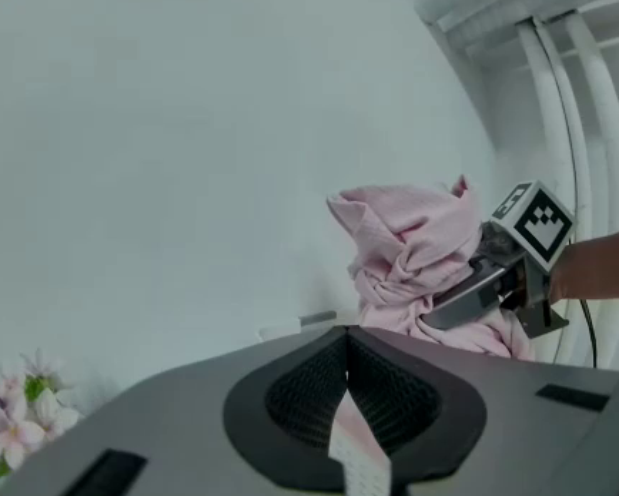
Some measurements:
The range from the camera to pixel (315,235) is 0.407 meters.
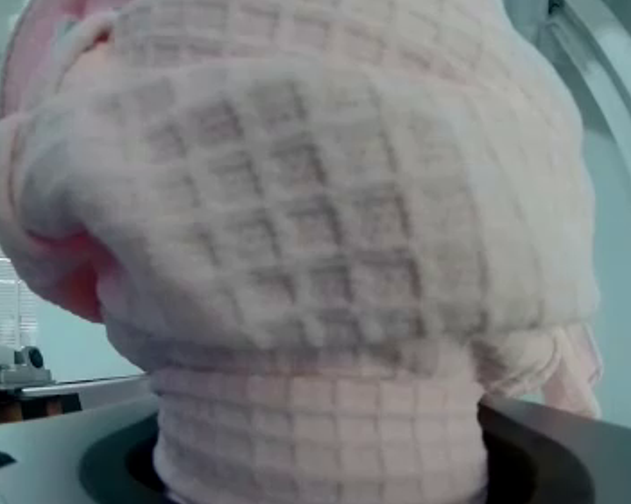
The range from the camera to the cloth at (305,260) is 0.063 meters.
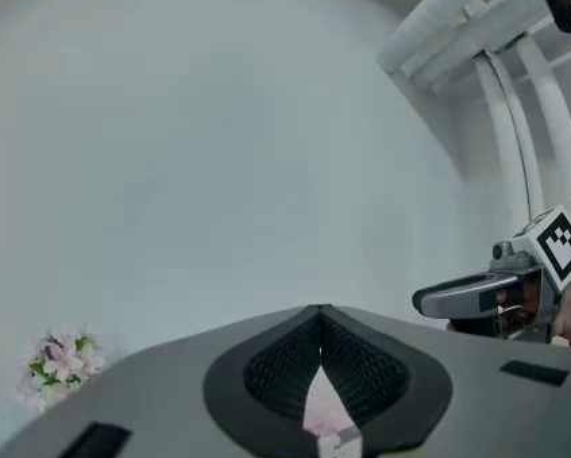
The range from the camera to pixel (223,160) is 0.515 meters.
